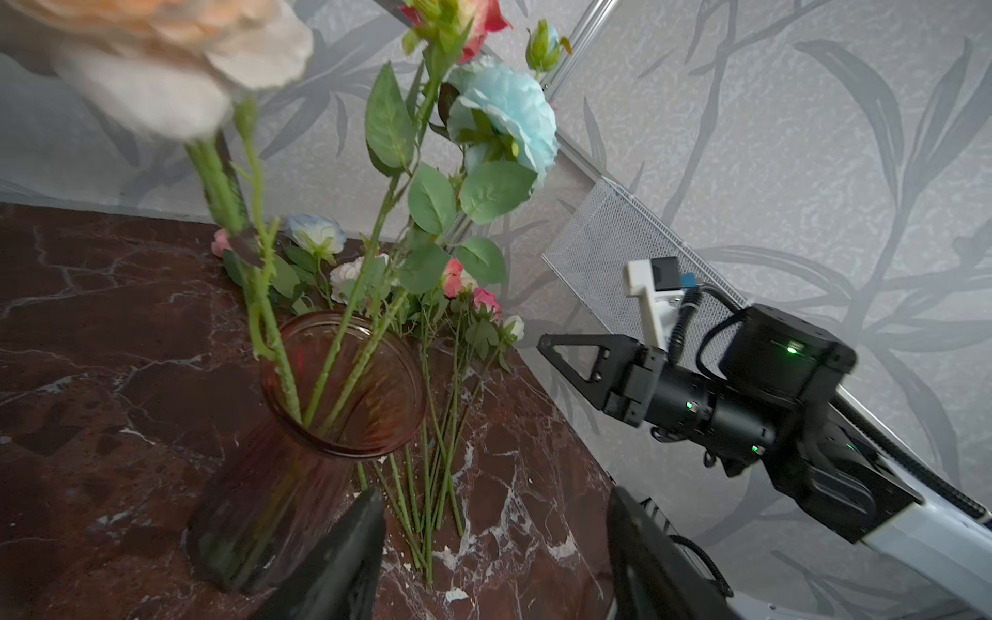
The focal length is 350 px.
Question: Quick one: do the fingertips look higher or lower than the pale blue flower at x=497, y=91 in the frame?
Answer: lower

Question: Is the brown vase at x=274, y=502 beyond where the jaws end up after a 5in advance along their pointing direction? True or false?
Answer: false

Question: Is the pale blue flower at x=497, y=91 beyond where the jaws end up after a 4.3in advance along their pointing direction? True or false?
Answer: true

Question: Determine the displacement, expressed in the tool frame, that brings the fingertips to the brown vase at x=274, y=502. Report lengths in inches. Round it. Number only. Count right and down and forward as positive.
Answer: -6, 5, 3

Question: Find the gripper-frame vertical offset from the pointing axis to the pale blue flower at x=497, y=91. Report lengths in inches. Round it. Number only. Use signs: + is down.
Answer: -4

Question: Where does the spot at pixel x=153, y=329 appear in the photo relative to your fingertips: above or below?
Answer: above

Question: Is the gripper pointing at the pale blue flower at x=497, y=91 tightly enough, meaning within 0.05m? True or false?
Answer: false

